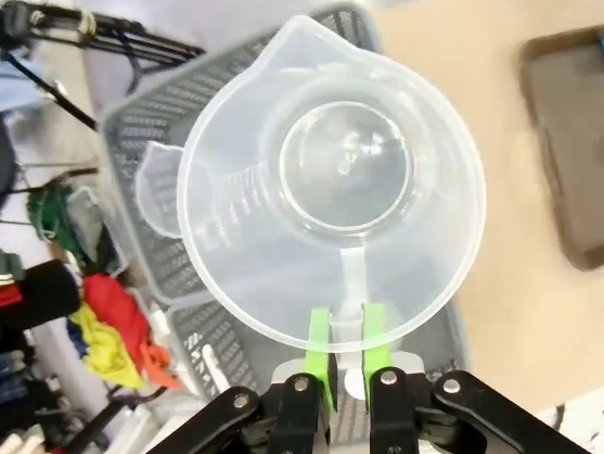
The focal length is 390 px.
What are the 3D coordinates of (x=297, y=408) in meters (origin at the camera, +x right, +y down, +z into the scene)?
(-0.001, 0.046, 0.093)

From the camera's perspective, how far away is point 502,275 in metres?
0.451

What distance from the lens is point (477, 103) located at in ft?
1.363

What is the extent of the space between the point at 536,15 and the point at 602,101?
13.4cm

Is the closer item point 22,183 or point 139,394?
point 22,183

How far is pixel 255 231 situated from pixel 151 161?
0.929 feet

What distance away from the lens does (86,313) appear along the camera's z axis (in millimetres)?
1452

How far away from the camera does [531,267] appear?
1.442 ft

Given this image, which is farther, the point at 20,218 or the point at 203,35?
the point at 20,218

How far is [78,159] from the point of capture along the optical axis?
5.266 feet

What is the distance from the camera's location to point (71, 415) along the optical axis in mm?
1953

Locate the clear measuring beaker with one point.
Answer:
[334, 191]

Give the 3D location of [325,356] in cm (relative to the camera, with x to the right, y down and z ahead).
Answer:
(0.7, 4.0, 11.7)

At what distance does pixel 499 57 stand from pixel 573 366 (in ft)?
1.432

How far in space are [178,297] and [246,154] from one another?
0.303 meters

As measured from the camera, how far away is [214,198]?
0.457 ft

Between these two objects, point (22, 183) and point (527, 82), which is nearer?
point (527, 82)

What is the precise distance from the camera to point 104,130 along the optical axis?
0.387 metres
